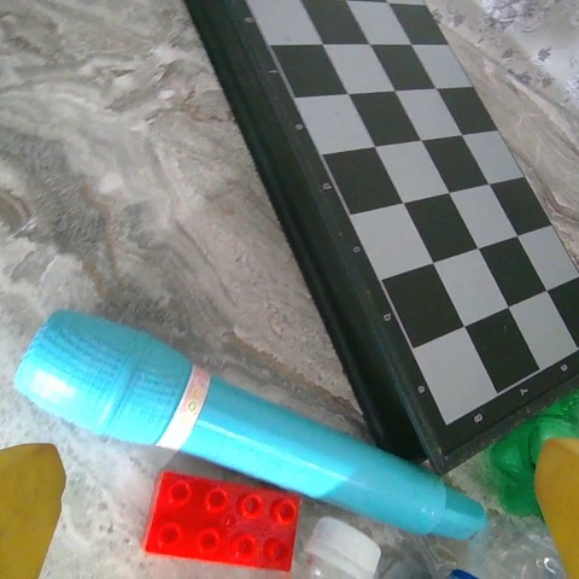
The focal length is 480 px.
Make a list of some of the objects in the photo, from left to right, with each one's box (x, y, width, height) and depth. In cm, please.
blue toy microphone: [16, 310, 471, 229], 17.8 cm
red toy brick: [144, 472, 156, 99], 19.6 cm
clear plastic bottle: [292, 517, 88, 62], 19.8 cm
clear plastic bottle: [452, 515, 114, 64], 24.1 cm

